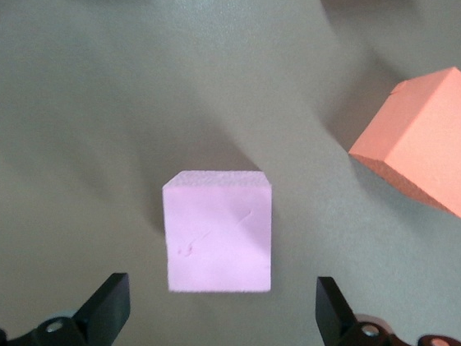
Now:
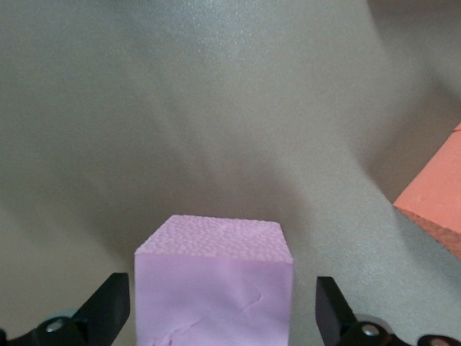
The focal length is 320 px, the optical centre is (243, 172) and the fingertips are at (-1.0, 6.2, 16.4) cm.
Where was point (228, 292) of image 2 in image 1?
[228, 211]
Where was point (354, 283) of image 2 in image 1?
[323, 215]
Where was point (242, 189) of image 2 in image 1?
[234, 147]
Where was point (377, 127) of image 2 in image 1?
[333, 95]
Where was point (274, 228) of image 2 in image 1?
[259, 174]
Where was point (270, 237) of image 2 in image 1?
[256, 178]
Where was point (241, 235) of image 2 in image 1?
[234, 177]
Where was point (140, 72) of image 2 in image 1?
[150, 62]
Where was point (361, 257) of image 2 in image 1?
[326, 194]
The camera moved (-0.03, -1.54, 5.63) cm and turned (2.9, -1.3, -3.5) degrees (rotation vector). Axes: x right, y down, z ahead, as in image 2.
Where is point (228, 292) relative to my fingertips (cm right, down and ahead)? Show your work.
Match in image 1: (228, 211)
Lens distortion: small
Without the rotation = (228, 211) rotated by (-2.9, 1.3, 3.5) degrees = (232, 227)
Disparity in y = 227 - 292 = -65 px
Pixels from centre = 227 - 172 = 55 px
Depth = (focal length × move down - pixels from centre × move ahead) / disparity = (320 × (-1.54) - 55 × 5.63) / (-65) = (-492.8 - 309.65) / (-65) = -802.45 / (-65) = 12.3 cm
Right of the camera = (x - centre x) × depth / focal length = (228 - 243) × 12.3 / 320 = -0.6 cm
Down from the camera = (y - centre y) × depth / focal length = (292 - 172) × 12.3 / 320 = 4.6 cm
From the fingertips = (right, down, depth) - fingertips = (-0.6, 4.6, 12.3) - (-1.0, 6.2, 16.4) = (0.4, -1.6, -4.1) cm
Would the fingertips close on that exact spot? no
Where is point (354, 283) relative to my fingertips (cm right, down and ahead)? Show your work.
Match in image 1: (323, 215)
Lens distortion: small
Without the rotation = (323, 215) rotated by (-2.9, 1.3, 3.5) degrees = (328, 237)
Disparity in y = 237 - 283 = -46 px
Pixels from centre = 237 - 172 = 65 px
Depth = (focal length × move down - pixels from centre × move ahead) / disparity = (320 × (-1.54) - 65 × 5.63) / (-46) = (-492.8 - 365.95) / (-46) = -858.75 / (-46) = 18.7 cm
Right of the camera ≈ 6.6 cm
Down from the camera ≈ 6.6 cm
From the fingertips = (right, down, depth) - fingertips = (6.6, 6.6, 18.7) - (-1.0, 6.2, 16.4) = (7.6, 0.4, 2.3) cm
Would the fingertips close on that exact spot? no
